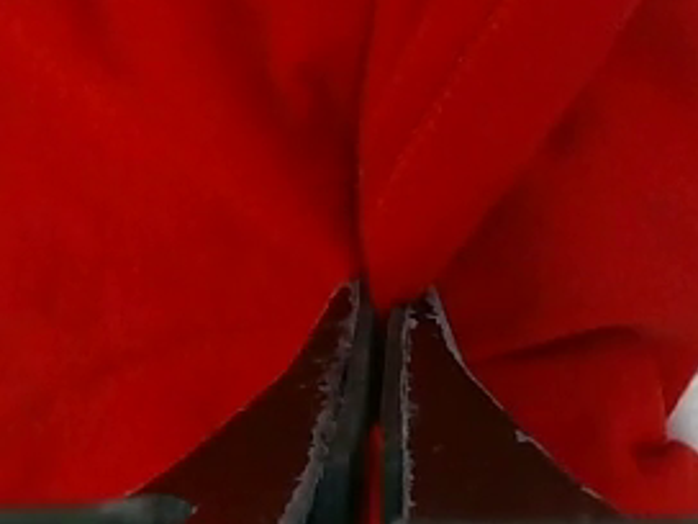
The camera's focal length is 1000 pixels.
> Depth of the point at [481, 419] from the viewer?
A: 5.9cm
B: 15.1cm
C: 24.2cm
D: 9.5cm
D
> In the actual world, the point at [481, 419] is how far from the point at [635, 332]?
A: 27.4cm
B: 15.0cm
C: 8.2cm
D: 4.5cm
C
> When you look at this photo, can you tell me which of the two, the point at [221, 445] or the point at [370, 8], is positioned farther away from the camera that took it?
A: the point at [221, 445]
B: the point at [370, 8]
B
> Identify whichever of the point at [165, 109] and the point at [383, 306] lies farther from the camera.
A: the point at [165, 109]
B: the point at [383, 306]
A
> What is the distance between the camera and the point at [635, 332]?
A: 16.8cm
B: 25.5cm
A
> 21cm: is the point at [665, 317] farther than that from the camera?
A: No
B: Yes
A
